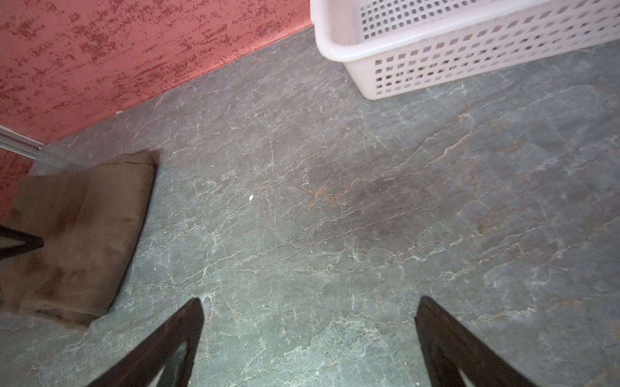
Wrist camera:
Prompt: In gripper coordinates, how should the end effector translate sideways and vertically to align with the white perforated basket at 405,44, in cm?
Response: 8.3cm to the right, 10.5cm up.

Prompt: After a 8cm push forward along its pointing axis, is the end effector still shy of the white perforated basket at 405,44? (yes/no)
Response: Yes.

